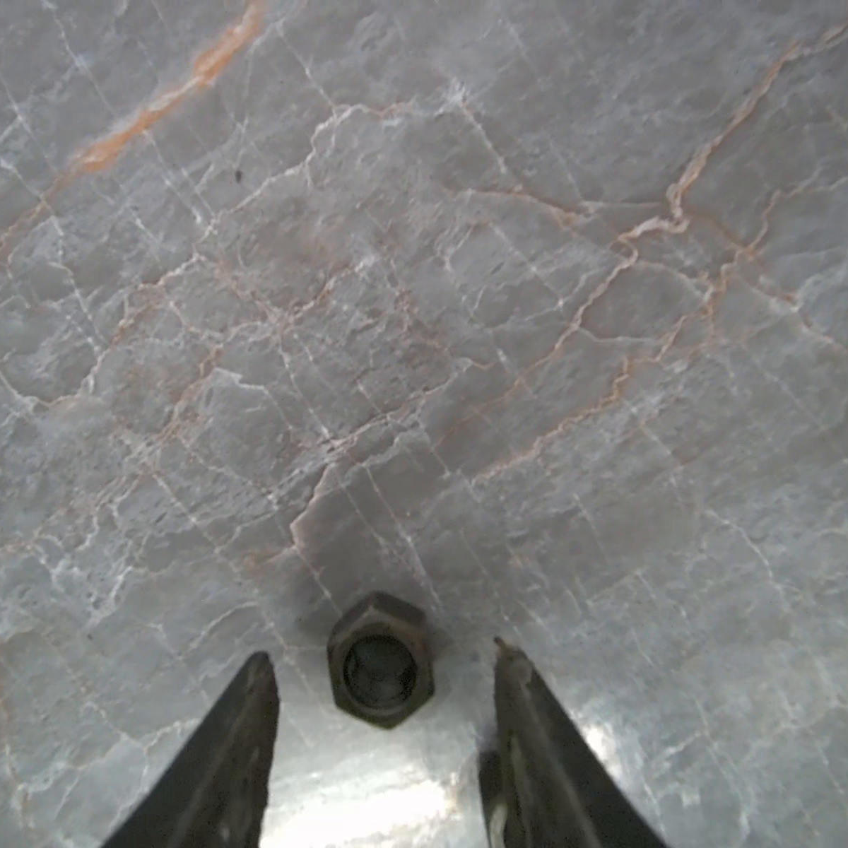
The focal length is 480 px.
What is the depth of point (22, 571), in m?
0.112
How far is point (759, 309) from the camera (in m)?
0.101
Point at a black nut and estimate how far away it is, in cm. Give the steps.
Position in the image: (377, 643)
Endpoints: (329, 668), (430, 653)
Size in pixels = sqrt((430 - 329)^2 + (668 - 653)^2) = 102 px
Real size ≈ 2.0 cm
Distance from the camera = focal length * real size / size in pixels = 480 * 2.0 / 102 = 9.4 cm
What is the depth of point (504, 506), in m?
0.104
